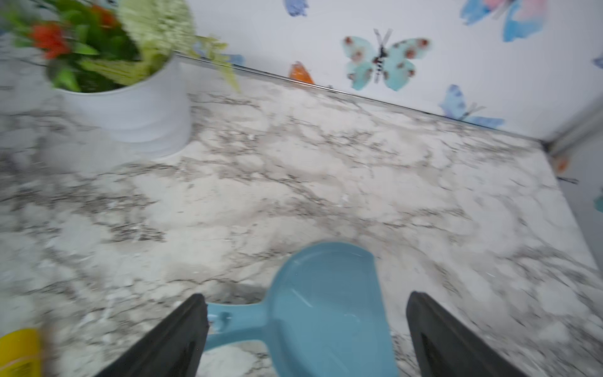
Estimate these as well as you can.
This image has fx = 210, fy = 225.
Prompt: Please estimate the fingertips' distance from the blue dustpan @ [327, 293].
Response: About 16.1 cm.

